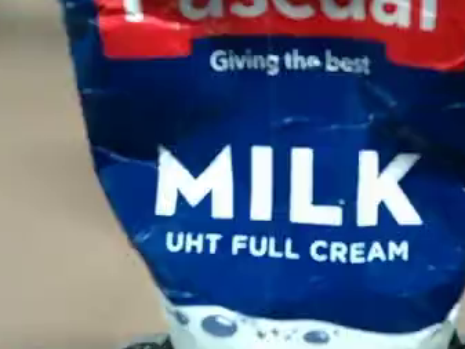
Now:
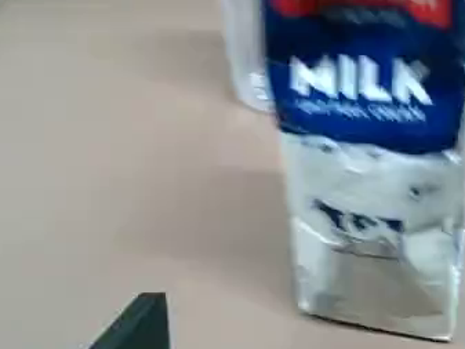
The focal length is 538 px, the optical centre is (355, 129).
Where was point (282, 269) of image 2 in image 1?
out of view
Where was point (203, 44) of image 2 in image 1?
hidden
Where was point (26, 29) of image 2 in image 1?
out of view
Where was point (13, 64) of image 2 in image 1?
out of view
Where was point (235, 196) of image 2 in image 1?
out of view
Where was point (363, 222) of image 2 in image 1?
out of view
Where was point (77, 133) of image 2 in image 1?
out of view
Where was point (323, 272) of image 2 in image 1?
out of view
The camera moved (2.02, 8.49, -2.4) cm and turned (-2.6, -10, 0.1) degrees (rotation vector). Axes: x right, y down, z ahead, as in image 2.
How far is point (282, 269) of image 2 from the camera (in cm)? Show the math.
In image 1: out of view, so can't triangulate
Depth ≈ 28.3 cm
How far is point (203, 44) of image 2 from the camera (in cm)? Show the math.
In image 1: hidden, so can't triangulate
Depth ≈ 50.1 cm
